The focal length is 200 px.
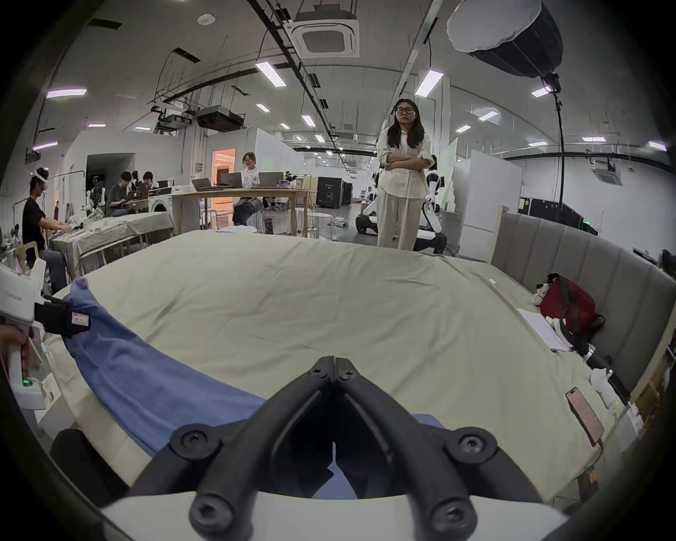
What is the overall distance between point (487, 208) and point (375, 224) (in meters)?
1.98

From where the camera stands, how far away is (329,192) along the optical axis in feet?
24.11

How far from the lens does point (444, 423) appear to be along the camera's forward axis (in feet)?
0.66

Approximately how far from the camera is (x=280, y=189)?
170.9 centimetres

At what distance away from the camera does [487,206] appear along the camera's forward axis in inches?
96.03

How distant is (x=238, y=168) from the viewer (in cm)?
586.8

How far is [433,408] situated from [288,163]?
8717 millimetres

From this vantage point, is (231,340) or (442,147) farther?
(442,147)

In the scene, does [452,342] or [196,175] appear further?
[196,175]

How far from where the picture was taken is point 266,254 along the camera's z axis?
2.584ft

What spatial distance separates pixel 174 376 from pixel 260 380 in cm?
14.3

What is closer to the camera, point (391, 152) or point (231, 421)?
point (231, 421)

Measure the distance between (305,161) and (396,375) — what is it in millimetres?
8705

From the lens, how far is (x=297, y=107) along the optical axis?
556.3 cm

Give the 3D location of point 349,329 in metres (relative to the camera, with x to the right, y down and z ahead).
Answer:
(0.023, 0.121, 0.403)

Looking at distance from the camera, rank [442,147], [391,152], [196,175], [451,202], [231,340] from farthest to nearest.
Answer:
[196,175]
[442,147]
[451,202]
[391,152]
[231,340]

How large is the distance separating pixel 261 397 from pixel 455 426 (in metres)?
0.28

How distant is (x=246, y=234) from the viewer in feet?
3.61

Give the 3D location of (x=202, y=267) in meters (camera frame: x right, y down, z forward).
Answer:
(-0.480, -0.013, 0.607)

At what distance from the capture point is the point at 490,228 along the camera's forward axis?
2.53 meters

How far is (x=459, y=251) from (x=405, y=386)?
10.411ft

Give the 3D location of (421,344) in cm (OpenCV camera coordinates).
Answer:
(17.0, 15.0, 36.7)

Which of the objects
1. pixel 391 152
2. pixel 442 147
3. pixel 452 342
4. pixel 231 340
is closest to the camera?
pixel 231 340
